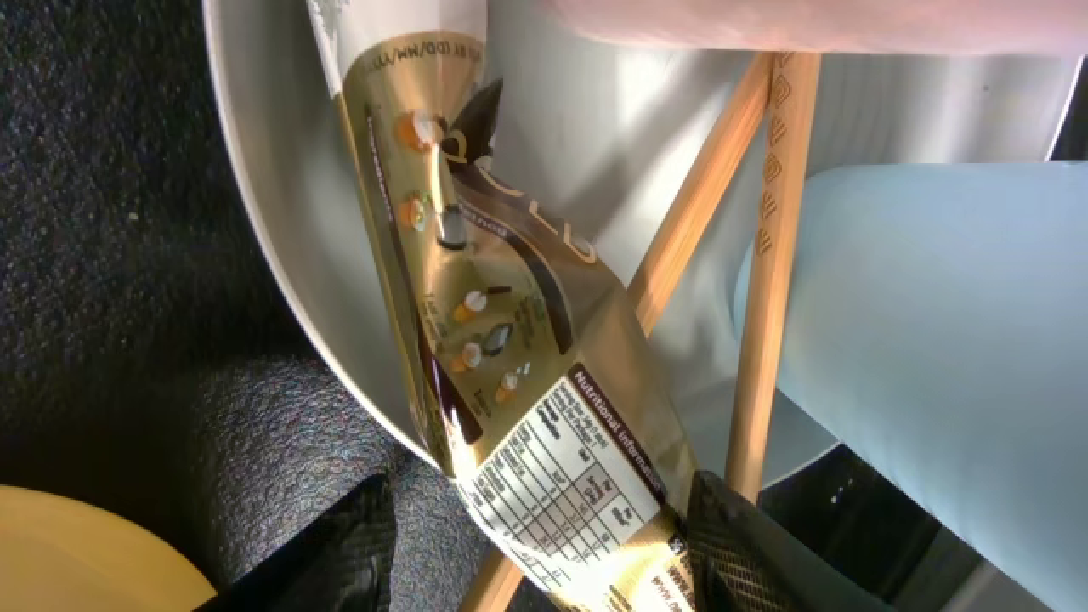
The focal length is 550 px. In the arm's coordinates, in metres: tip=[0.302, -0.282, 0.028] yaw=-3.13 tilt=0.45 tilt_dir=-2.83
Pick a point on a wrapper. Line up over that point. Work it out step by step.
Wrapper: at (541, 408)
Spot straight below the gripper: (539, 502)
Error right in the picture ≈ -0.008 m
Error up in the picture ≈ 0.028 m
Picture right, in the arm's axes = (cos(yaw), sin(yaw)) = (cos(-3.13), sin(-3.13)) = (-1.000, -0.012)
Picture up, in the arm's axes = (-sin(yaw), cos(yaw)) = (0.012, -1.000)
Move = error right × picture right + error up × picture up = -0.008 × (-1.000, -0.012) + 0.028 × (0.012, -1.000) = (0.008, -0.028) m
New position = tip + move = (0.302, -0.282) + (0.008, -0.028) = (0.310, -0.310) m
Distance to move = √(0.008² + (-0.028)²) = 0.029 m
Lined up before moving (within 0.02 m)? 0.029 ≥ 0.02, so no
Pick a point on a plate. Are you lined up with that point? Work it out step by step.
Plate: at (609, 107)
Spot straight below the gripper: (539, 502)
Error right in the picture ≈ 0.029 m
Error up in the picture ≈ 0.065 m
Picture right, in the arm's axes = (cos(yaw), sin(yaw)) = (cos(-3.13), sin(-3.13)) = (-1.000, -0.012)
Picture up, in the arm's axes = (-sin(yaw), cos(yaw)) = (0.012, -1.000)
Move = error right × picture right + error up × picture up = 0.029 × (-1.000, -0.012) + 0.065 × (0.012, -1.000) = (-0.028, -0.065) m
New position = tip + move = (0.302, -0.282) + (-0.028, -0.065) = (0.274, -0.347) m
Distance to move = √((-0.028)² + (-0.065)²) = 0.071 m
Lined up (within 0.02 m)? 0.071 ≥ 0.02, so no
